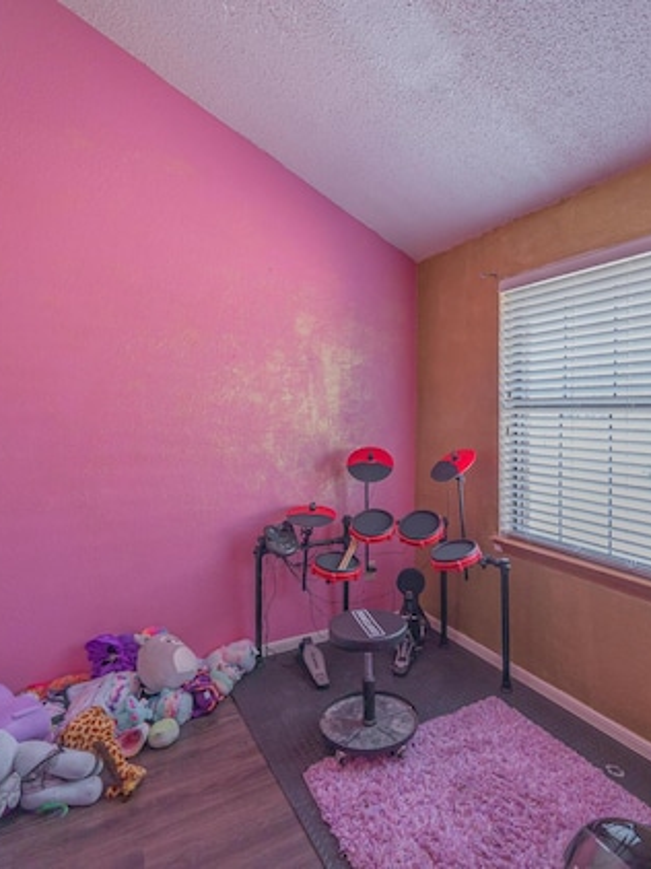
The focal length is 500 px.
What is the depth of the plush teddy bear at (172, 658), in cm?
229.5
